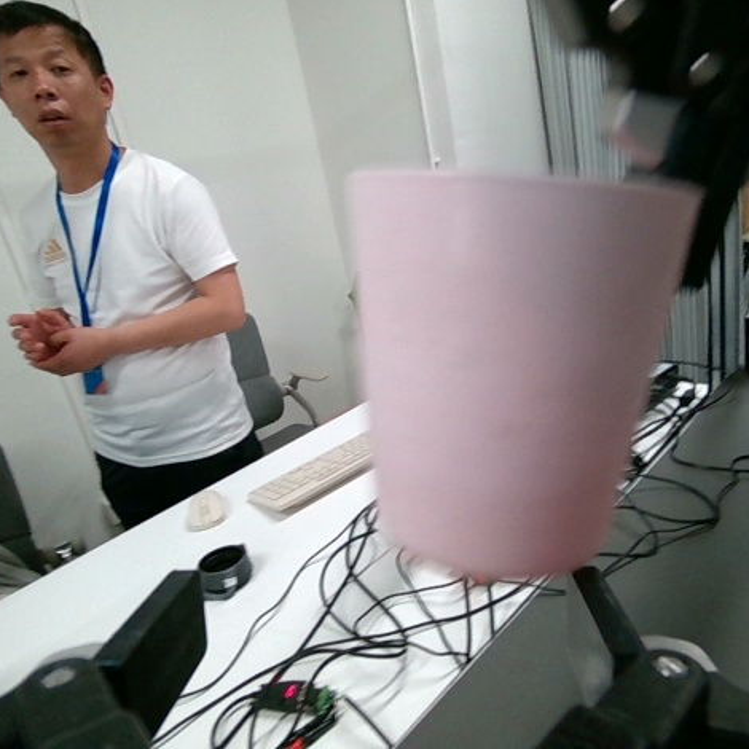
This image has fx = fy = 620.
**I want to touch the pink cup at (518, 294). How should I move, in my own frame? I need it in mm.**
28 millimeters to the right / 81 millimeters up / 39 millimeters back.

